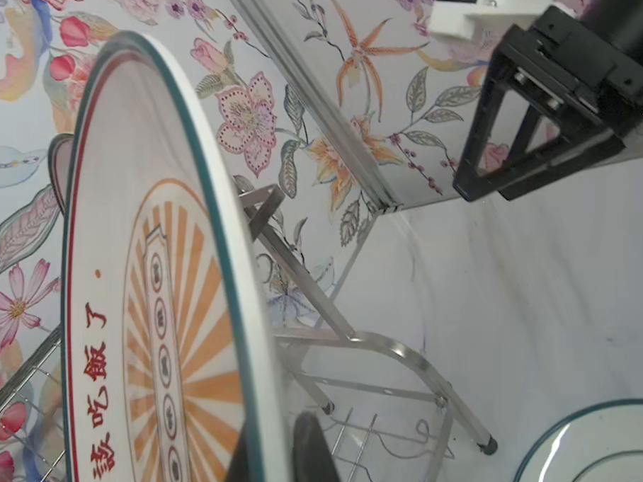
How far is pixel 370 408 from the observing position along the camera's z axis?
0.637 meters

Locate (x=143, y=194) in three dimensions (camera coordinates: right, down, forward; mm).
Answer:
(-66, -17, 171)

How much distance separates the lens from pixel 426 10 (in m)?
0.709

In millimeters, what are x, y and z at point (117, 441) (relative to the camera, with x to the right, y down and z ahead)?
(-82, 73, 195)

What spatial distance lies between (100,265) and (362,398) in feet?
1.678

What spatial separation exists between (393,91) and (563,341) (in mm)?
474

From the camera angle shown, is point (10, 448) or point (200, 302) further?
point (10, 448)

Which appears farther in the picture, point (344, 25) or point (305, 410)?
point (344, 25)

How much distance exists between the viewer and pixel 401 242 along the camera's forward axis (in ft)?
2.780

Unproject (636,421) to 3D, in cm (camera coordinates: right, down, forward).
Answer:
(26.2, 13.7, 44.8)

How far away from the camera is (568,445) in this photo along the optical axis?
1.534 ft

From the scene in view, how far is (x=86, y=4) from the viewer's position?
2.141 feet

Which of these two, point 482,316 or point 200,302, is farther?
point 482,316

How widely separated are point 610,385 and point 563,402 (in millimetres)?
43

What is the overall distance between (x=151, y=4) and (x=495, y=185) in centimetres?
67.2

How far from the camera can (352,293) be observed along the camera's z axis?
2.737 feet

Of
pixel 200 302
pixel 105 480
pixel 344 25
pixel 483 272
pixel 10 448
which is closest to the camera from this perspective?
pixel 200 302

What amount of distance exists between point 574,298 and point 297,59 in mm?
590

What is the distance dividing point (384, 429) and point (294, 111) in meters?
0.549

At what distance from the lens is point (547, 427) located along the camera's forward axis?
0.490m

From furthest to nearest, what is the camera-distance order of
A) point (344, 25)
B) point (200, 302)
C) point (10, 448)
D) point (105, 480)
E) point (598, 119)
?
point (344, 25), point (10, 448), point (598, 119), point (105, 480), point (200, 302)

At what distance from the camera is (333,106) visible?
0.924m

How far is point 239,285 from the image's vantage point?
7.9 cm
